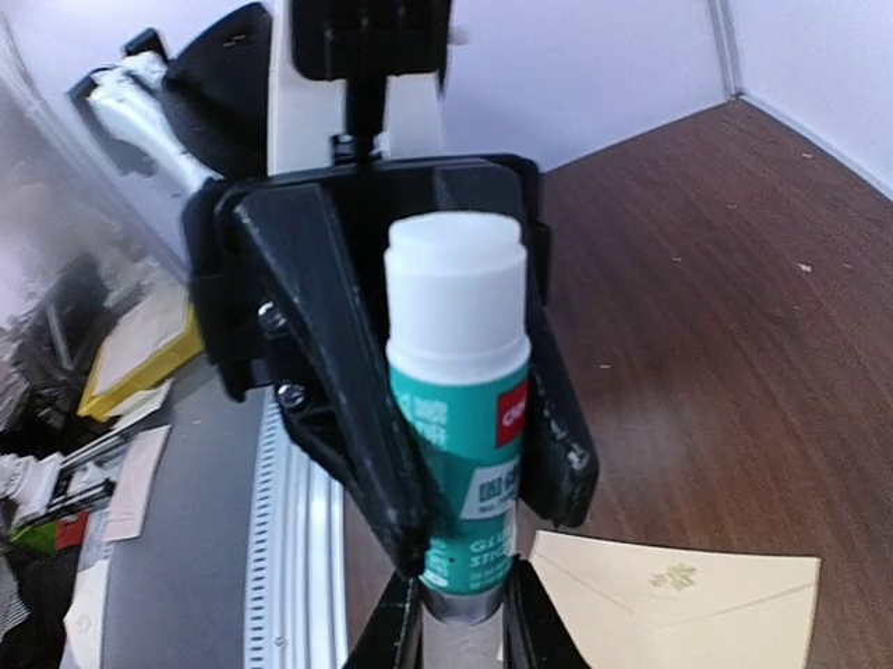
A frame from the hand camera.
To group a napkin with the envelope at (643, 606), which side of the photo, left or right, should it be placed on?
right
Which way must the camera pan, right or left, for the envelope to leave the frame without ever passing the middle?
left
